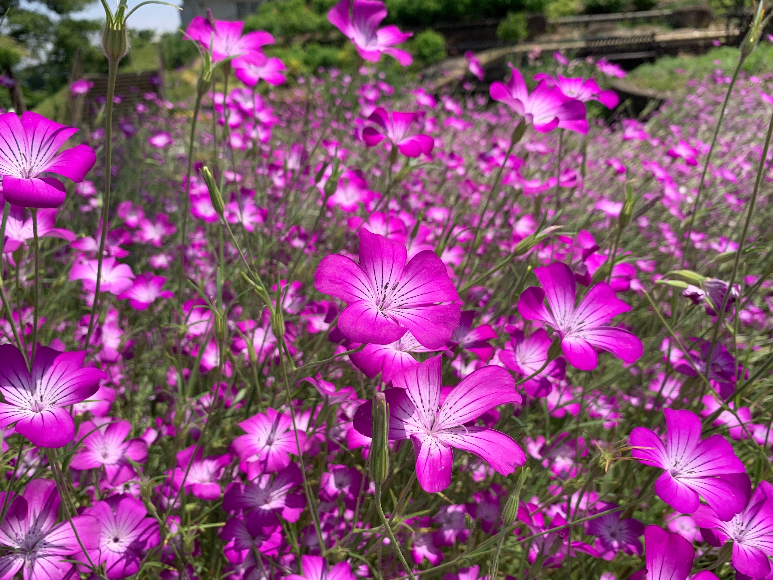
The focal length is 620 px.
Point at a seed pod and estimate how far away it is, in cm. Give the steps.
Pixel: (379, 439)
Edges: (379, 483), (380, 393)
Span in pixels = √((380 - 379)² + (483 - 393)²) = 90 px
True span ≈ 2.5 cm
Distance = focal length × true span / span in pixels = 620 × 2.5 / 90 = 17.2 cm
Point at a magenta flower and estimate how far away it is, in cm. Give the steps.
Pixel: (448, 419)
Edges: (361, 405), (517, 444)
Span in pixels = √((517 - 361)² + (444 - 405)²) = 161 px
True span ≈ 5.0 cm
Distance = focal length × true span / span in pixels = 620 × 5.0 / 161 = 19.3 cm
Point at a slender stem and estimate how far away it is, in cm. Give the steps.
Pixel: (107, 186)
Edges: (86, 349), (114, 59)
Span in pixels = √((114 - 86)² + (349 - 59)²) = 291 px
True span ≈ 8.8 cm
Distance = focal length × true span / span in pixels = 620 × 8.8 / 291 = 18.7 cm
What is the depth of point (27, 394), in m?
0.206
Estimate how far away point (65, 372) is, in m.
0.208
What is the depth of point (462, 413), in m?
0.197
